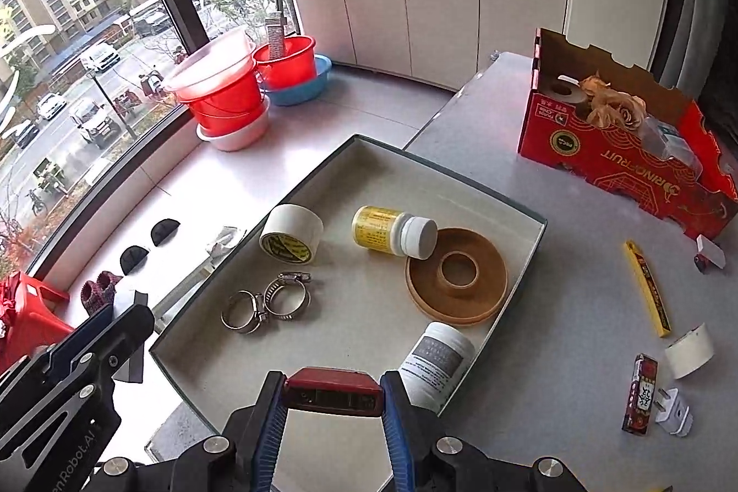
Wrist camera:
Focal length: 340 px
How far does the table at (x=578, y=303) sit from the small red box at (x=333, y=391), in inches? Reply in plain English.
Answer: Straight-line distance, the small red box at (x=333, y=391) to the table at (x=578, y=303): 9.6 inches.
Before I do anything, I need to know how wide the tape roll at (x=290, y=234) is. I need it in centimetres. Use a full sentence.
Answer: The width across the tape roll at (x=290, y=234) works out to 4.5 centimetres.
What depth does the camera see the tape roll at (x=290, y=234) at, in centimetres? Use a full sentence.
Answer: Measured from the camera, the tape roll at (x=290, y=234) is 25.5 centimetres away.
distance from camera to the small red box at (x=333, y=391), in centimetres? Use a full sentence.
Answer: Measured from the camera, the small red box at (x=333, y=391) is 10.9 centimetres away.
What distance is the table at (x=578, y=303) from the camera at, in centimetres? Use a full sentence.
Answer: The table at (x=578, y=303) appears at a camera distance of 23.5 centimetres.
